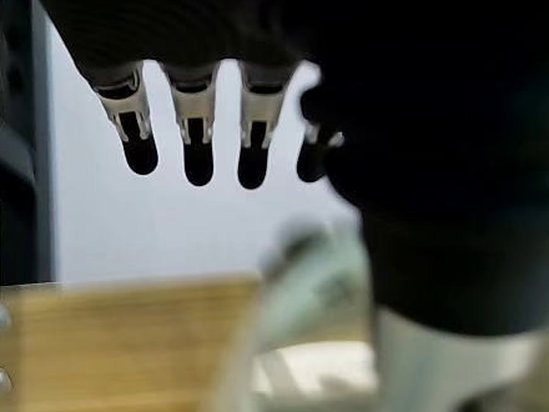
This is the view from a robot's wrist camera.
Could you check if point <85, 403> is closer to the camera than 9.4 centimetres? no
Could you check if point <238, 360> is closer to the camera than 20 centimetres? yes
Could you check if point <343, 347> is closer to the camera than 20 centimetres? yes
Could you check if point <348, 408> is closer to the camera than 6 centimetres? no
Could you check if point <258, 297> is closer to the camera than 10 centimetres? no
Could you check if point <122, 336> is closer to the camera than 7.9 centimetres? no
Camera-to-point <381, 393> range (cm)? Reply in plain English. Relative to the camera, point <381, 393> sits at a depth of 7.7 centimetres.
